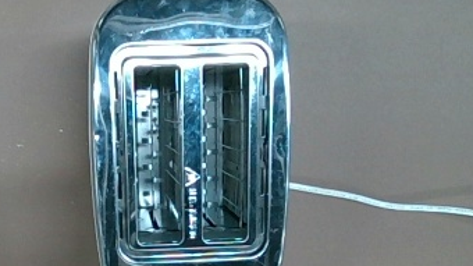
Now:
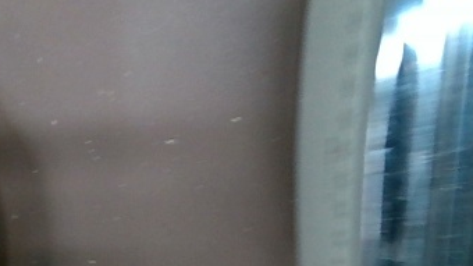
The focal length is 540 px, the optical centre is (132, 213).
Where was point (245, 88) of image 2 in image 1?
[66, 110]
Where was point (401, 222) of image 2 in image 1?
[107, 170]
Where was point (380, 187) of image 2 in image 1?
[96, 154]
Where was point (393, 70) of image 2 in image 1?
[95, 98]
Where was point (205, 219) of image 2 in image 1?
[45, 195]
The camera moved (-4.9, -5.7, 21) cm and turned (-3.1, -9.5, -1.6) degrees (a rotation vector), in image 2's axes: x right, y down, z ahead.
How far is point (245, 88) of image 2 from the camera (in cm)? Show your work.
In image 1: (66, 110)
Lens distortion: small
With the camera's turn undone = (66, 110) rotated by (3.1, 9.5, 1.6) degrees = (159, 79)
Parallax in x = 159 − 245 = -86 px
Pixels from centre = 159 − 132 = 27 px
Depth = (focal length × move right − pixels from centre × move ahead) / parallax = (540 × (-4.9) − 27 × 21) / (-86) = (-2646 − 567) / (-86) = -3213 / (-86) = 37.4 cm
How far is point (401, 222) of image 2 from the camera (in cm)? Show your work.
In image 1: (107, 170)
Lens distortion: small
With the camera's turn undone = (107, 170) rotated by (3.1, 9.5, 1.6) degrees = (199, 141)
Parallax in x = 199 − 401 = -202 px
Pixels from centre = 199 − 132 = 67 px
Depth = (focal length × move right − pixels from centre × move ahead) / parallax = (540 × (-4.9) − 67 × 21) / (-202) = (-2646 − 1407) / (-202) = -4053 / (-202) = 20.1 cm
